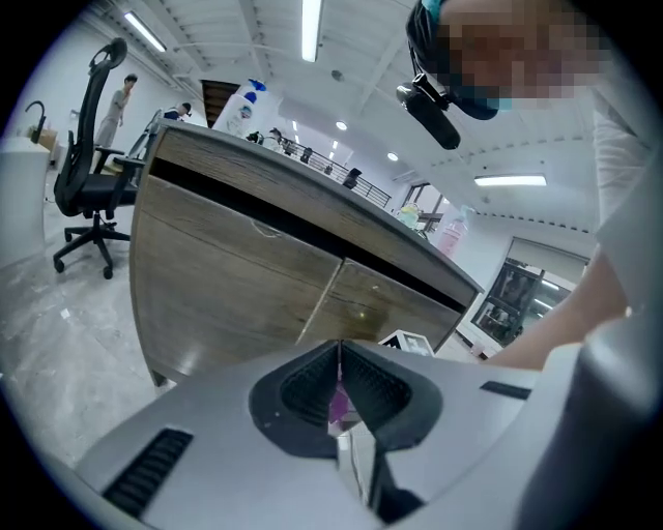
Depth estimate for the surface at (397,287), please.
11 inches

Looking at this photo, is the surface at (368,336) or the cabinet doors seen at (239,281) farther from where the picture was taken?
the surface at (368,336)

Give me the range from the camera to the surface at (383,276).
11 inches

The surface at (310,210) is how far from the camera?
8 inches

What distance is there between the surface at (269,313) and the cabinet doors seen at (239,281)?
3 inches

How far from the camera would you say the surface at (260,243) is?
8 inches

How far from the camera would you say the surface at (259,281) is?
9 inches

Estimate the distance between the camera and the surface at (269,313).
10 inches

